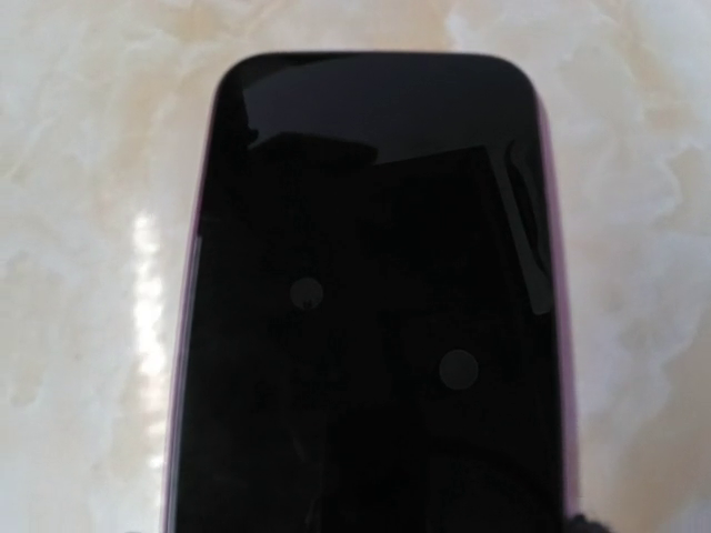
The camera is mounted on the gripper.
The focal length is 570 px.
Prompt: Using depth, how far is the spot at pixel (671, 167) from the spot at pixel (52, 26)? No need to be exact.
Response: My estimate is 166 millimetres.

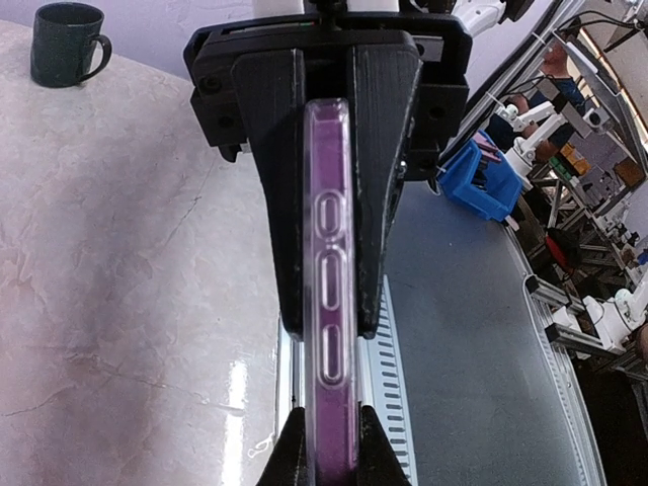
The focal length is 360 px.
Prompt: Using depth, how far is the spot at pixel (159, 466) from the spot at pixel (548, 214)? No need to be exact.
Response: My estimate is 3938 millimetres.

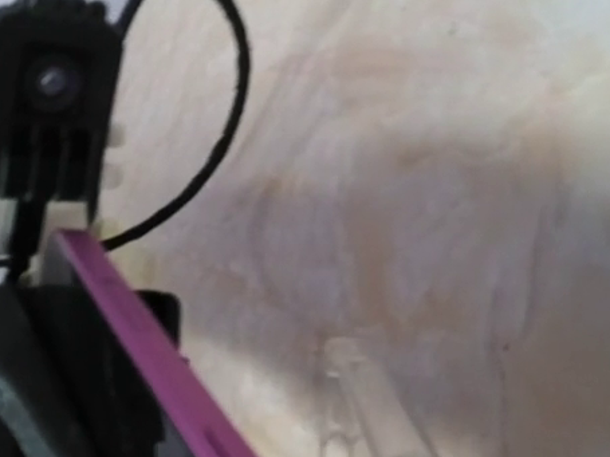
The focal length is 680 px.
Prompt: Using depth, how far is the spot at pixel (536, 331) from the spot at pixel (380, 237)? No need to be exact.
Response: My estimate is 78 millimetres.

